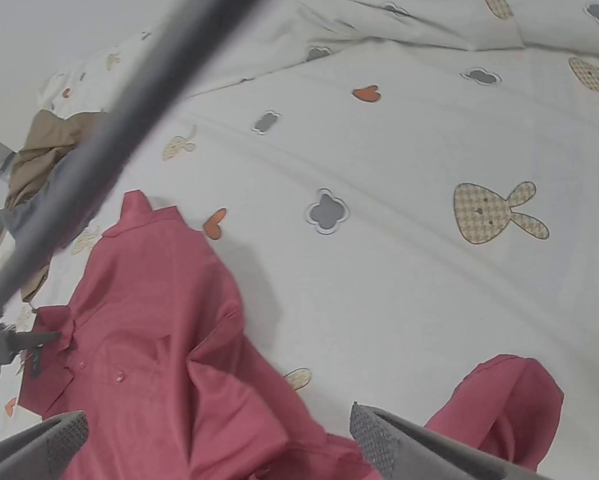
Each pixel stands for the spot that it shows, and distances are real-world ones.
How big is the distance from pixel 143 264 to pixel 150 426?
18.3 centimetres

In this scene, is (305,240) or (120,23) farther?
(120,23)

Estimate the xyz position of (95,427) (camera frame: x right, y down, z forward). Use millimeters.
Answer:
(-233, 226, 255)

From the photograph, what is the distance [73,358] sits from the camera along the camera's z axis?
33.0cm

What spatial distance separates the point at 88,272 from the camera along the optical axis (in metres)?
0.356

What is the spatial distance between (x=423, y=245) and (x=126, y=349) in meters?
0.331

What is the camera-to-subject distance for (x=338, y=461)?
7.05 inches

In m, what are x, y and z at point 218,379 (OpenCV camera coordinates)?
(-0.056, 0.102, 0.197)

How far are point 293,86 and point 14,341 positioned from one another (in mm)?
573

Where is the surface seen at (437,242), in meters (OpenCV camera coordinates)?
(0.119, 0.001, 0.254)

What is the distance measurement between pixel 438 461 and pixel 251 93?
1.697 ft

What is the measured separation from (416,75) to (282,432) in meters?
0.403

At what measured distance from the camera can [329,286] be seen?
0.270m

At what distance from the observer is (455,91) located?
31.9 centimetres

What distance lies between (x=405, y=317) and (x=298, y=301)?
0.094 m

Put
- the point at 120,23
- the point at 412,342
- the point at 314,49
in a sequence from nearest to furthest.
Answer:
the point at 412,342
the point at 314,49
the point at 120,23

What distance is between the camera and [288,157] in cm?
36.1

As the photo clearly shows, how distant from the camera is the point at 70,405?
0.289 m

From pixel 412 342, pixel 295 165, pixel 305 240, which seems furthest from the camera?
pixel 295 165

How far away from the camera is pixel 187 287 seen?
24.0 cm

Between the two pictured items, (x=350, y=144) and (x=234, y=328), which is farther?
(x=350, y=144)

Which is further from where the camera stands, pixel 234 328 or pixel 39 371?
pixel 39 371

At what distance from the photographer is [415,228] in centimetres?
26.7
